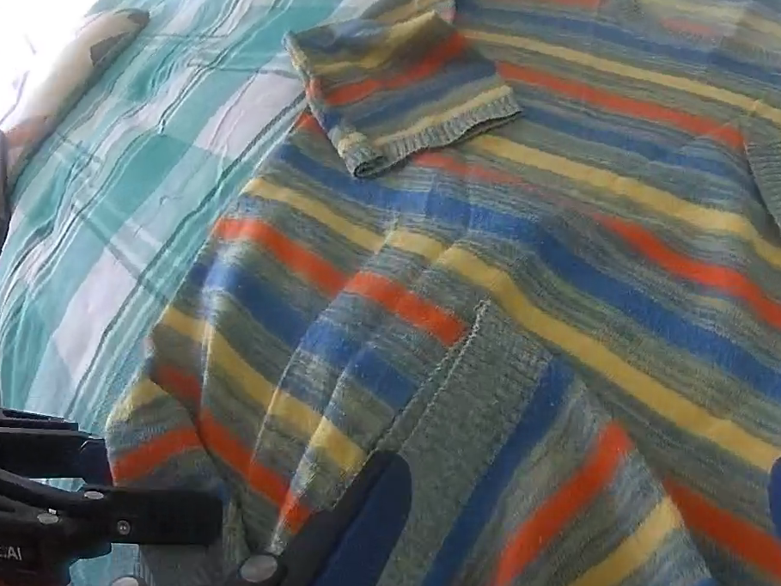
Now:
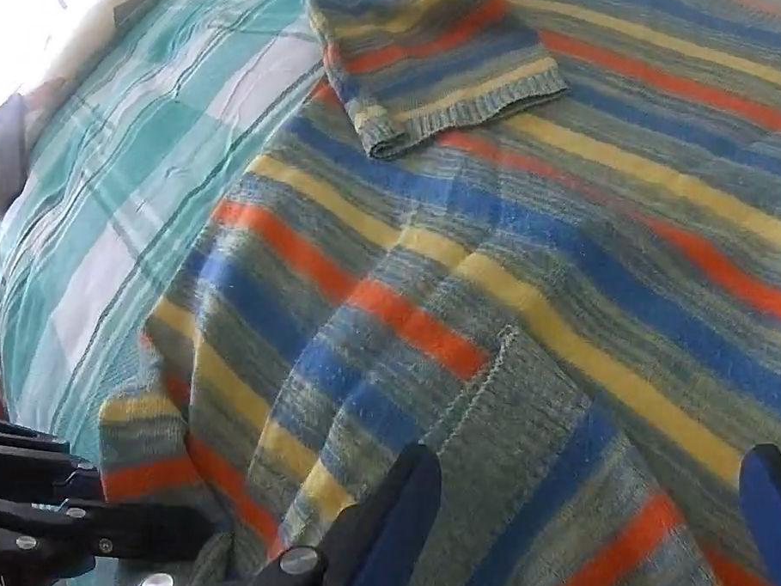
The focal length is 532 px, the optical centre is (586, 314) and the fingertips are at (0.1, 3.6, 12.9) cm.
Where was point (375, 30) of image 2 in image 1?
[350, 66]
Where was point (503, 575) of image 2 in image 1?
[489, 508]
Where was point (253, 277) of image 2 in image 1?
[257, 279]
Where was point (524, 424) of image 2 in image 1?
[499, 379]
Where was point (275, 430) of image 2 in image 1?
[284, 400]
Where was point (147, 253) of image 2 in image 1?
[148, 272]
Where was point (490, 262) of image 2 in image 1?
[464, 253]
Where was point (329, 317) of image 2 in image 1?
[328, 304]
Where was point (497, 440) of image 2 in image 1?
[477, 392]
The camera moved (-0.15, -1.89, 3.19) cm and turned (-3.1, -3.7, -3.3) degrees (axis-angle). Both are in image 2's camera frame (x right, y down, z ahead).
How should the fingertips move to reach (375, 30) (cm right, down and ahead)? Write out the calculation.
In image 1: (350, 66)
Lens distortion: too large to triangulate
Estimated depth ≈ 23.8 cm
Right of the camera ≈ -11.3 cm
Down from the camera ≈ -15.2 cm
From the fingertips = (right, down, depth) − fingertips = (-11.3, -15.2, 23.8) − (0.1, 3.6, 12.9) = (-11.4, -18.8, 10.9) cm
Would closing now pinch that exact spot? no
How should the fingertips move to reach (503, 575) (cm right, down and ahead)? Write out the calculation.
In image 1: (489, 508)
Lens distortion: too large to triangulate
Estimated depth ≈ 12.3 cm
Right of the camera ≈ -2.1 cm
Down from the camera ≈ 6.6 cm
From the fingertips = (right, down, depth) − fingertips = (-2.1, 6.6, 12.3) − (0.1, 3.6, 12.9) = (-2.2, 3.0, -0.6) cm
Would closing now pinch that exact spot? no
